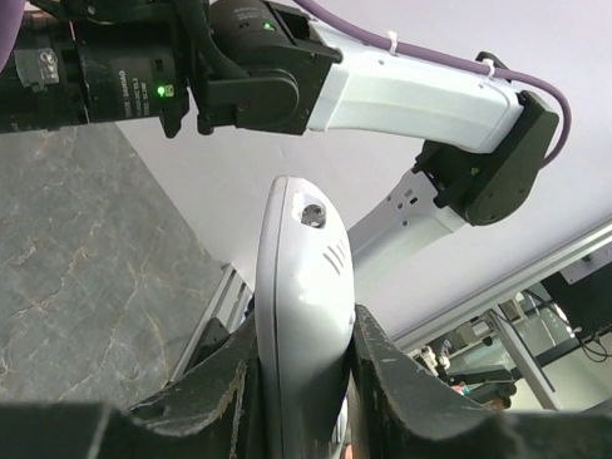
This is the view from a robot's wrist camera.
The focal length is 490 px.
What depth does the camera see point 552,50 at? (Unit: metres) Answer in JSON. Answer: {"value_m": 0.766}
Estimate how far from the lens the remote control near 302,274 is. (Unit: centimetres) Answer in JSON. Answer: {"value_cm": 9.3}
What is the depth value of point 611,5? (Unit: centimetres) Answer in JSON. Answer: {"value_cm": 74.5}
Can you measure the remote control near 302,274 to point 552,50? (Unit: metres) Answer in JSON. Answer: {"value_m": 0.828}
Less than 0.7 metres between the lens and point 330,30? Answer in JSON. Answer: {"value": true}
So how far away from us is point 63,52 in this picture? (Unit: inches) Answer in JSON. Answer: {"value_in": 9.8}
